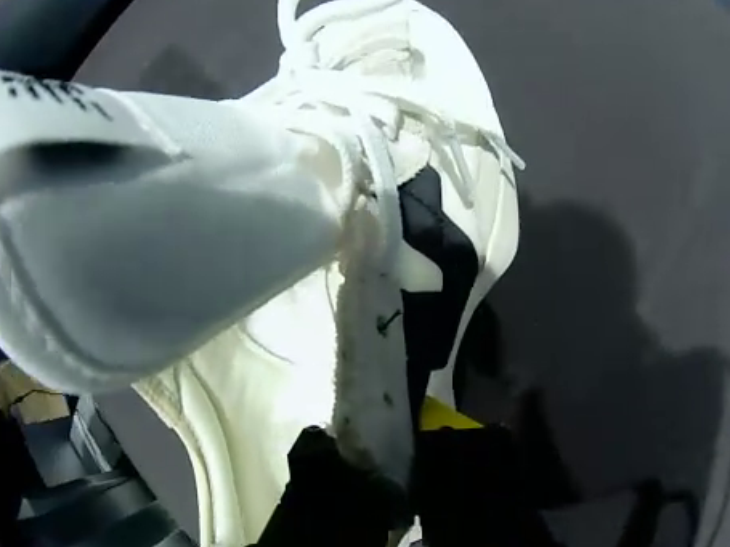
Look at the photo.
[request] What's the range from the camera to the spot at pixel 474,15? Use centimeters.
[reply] 22.7 cm
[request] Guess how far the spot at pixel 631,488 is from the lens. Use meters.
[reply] 0.163 m
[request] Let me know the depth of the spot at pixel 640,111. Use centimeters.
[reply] 18.3 cm
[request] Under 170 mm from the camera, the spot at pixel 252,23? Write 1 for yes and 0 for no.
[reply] 0
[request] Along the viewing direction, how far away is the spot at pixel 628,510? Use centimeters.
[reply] 16.0 cm
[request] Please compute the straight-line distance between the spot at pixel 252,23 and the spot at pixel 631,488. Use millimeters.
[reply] 580 mm
